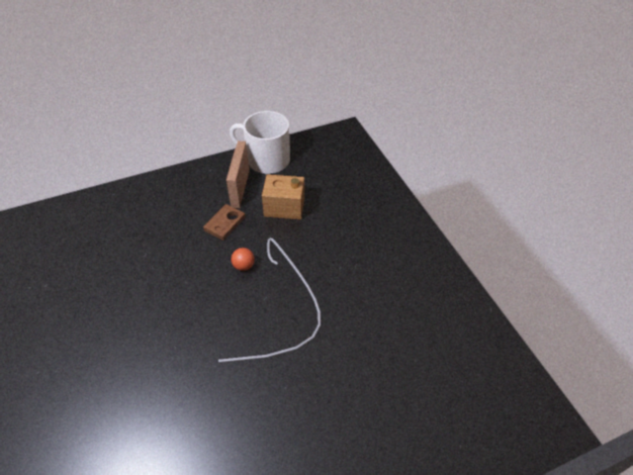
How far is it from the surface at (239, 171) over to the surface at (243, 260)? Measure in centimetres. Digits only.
19.4
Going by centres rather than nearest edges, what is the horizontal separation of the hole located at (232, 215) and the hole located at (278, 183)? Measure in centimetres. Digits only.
9.7
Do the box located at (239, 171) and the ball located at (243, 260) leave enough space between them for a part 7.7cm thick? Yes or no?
yes
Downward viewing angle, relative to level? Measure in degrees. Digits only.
50
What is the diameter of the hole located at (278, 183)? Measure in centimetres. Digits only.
2.2
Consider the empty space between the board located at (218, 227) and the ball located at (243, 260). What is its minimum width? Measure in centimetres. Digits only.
5.3
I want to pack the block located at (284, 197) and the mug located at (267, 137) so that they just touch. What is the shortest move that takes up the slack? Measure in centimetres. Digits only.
6.3
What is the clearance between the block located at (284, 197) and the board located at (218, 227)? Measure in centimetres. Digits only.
3.6
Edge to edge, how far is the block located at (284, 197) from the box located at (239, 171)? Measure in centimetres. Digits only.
5.1
